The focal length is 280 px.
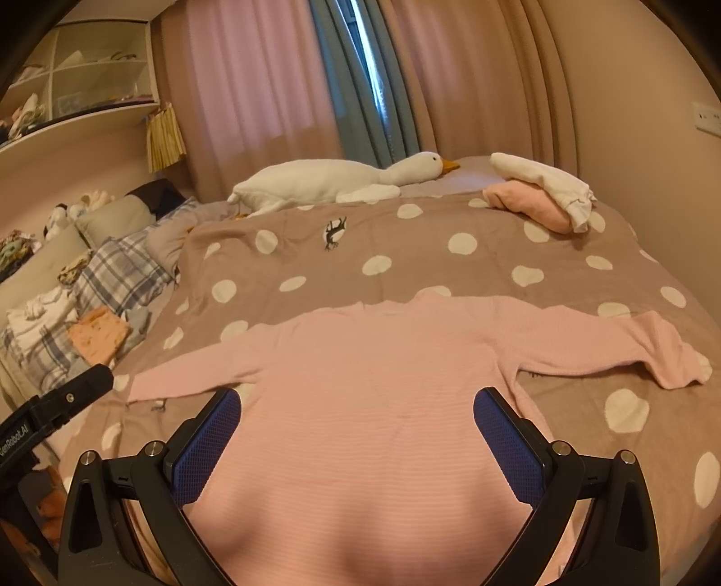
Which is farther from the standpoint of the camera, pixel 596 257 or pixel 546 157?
pixel 546 157

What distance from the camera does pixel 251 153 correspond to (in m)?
1.343

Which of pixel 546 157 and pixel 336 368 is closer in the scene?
pixel 336 368

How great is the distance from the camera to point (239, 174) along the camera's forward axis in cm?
141.7

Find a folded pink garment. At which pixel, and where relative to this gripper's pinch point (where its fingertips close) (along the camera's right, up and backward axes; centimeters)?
(531, 204), offset (38.6, 27.3, -37.9)

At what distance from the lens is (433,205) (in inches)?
26.80

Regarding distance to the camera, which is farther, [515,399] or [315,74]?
[315,74]

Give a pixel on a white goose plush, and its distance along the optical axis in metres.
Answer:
[338,180], 0.824 metres

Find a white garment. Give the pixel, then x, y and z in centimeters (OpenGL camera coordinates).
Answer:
(545,180), at (40.5, 28.2, -46.0)

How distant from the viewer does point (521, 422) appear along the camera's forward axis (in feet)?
0.255

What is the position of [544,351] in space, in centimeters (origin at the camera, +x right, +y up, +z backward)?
(23.7, -5.4, -29.9)

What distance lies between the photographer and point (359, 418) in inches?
11.75

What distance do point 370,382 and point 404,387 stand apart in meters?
0.046

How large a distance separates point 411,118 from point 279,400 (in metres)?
1.334

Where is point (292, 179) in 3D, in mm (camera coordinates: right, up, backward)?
(-212, 411, -789)

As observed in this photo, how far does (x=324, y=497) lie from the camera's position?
0.222 meters

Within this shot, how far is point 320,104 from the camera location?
1.149 m

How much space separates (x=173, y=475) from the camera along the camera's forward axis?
0.056 metres

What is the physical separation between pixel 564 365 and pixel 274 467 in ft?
1.194

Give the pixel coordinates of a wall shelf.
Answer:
[80, 121]

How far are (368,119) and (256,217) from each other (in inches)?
33.82
